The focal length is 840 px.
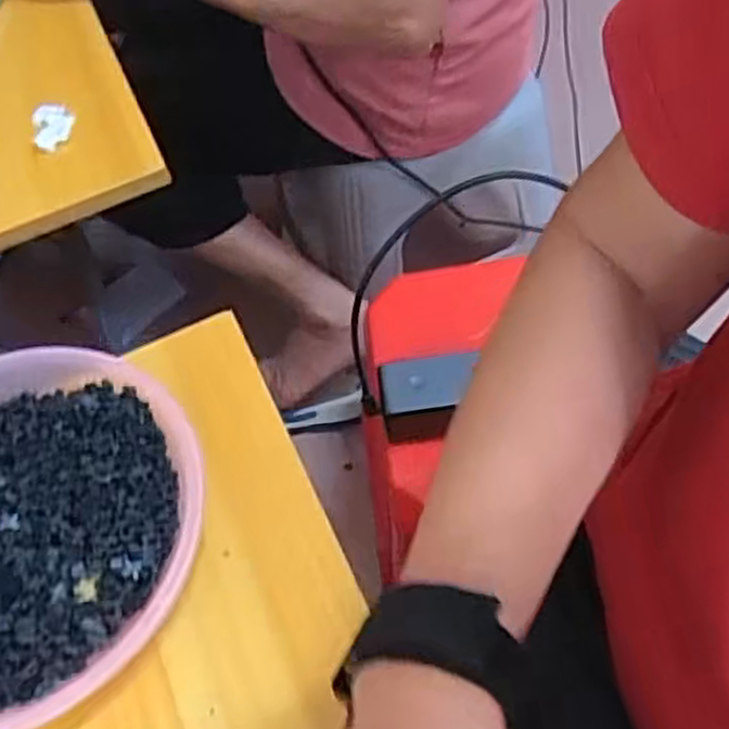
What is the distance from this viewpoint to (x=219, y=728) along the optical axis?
0.38 m

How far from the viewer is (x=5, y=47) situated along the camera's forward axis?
0.71 meters

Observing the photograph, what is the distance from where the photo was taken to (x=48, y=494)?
0.43 m

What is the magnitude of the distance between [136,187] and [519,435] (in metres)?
0.37

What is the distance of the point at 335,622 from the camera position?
16.12 inches

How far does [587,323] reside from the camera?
32.2cm

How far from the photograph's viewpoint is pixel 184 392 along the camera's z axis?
1.543 feet

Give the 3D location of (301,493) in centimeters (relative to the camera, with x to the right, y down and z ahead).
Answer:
(-3.3, 6.5, 43.5)

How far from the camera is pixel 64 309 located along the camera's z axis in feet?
3.65

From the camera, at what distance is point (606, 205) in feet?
1.10

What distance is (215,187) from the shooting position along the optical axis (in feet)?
2.98

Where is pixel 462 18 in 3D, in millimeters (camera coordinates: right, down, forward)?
(81, -286, 690)

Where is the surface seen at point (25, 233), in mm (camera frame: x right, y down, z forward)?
(-230, -89, 569)
